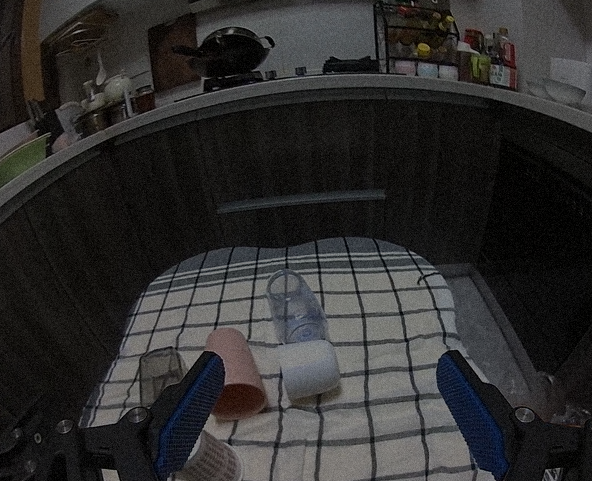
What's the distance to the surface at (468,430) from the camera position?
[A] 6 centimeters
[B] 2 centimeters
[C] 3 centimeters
[A] 6 centimeters
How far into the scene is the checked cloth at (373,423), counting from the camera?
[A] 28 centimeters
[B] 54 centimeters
[A] 28 centimeters
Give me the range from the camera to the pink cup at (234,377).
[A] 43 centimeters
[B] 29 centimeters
[B] 29 centimeters
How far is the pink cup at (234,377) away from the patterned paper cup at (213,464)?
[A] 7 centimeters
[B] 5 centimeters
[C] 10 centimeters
[C] 10 centimeters
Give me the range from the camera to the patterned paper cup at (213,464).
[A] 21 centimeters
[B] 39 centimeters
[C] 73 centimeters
[A] 21 centimeters
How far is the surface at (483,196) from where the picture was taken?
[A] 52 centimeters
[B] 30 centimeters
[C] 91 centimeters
[C] 91 centimeters
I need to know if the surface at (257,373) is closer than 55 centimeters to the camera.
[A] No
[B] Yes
[B] Yes
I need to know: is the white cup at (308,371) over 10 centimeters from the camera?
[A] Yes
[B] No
[A] Yes
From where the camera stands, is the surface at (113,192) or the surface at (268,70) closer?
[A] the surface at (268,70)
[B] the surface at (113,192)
[B] the surface at (113,192)
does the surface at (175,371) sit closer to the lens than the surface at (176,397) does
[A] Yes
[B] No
[B] No
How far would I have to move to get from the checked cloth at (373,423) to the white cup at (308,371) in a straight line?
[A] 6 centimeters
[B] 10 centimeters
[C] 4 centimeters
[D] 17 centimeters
[B] 10 centimeters
